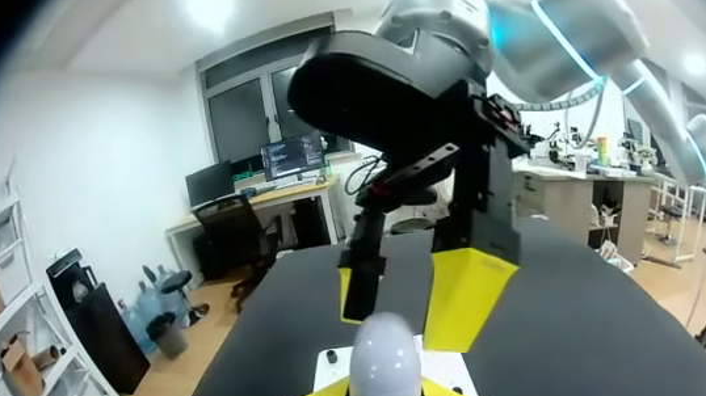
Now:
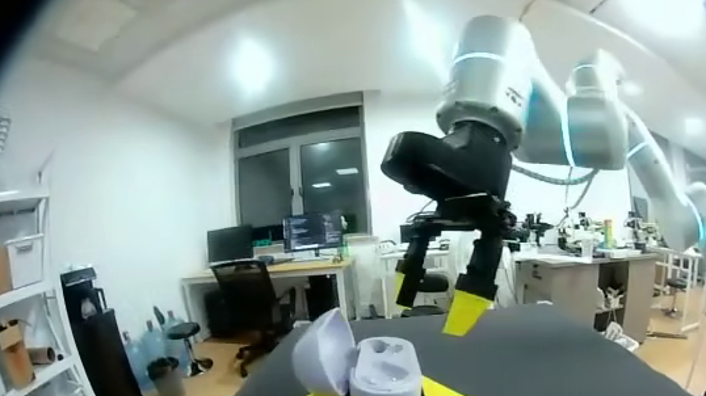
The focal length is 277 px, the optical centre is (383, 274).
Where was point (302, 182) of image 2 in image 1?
[277, 109]
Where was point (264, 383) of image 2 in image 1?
[248, 328]
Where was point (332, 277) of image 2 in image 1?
[317, 199]
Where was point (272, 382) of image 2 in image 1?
[255, 325]
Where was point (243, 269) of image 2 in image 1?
[226, 206]
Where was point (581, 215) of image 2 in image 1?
[573, 130]
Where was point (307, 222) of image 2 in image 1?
[286, 147]
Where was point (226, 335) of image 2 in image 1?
[219, 275]
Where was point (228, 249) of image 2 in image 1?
[209, 189]
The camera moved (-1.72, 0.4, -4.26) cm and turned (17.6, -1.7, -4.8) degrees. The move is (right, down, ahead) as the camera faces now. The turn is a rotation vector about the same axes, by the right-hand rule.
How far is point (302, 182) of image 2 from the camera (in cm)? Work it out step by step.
Match in image 1: (277, 109)
Lens distortion: too large to triangulate
Depth by eye: about 293.3 cm
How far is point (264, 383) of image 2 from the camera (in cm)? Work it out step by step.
Match in image 1: (248, 328)
Lens distortion: too large to triangulate
Depth by eye: about 40.4 cm
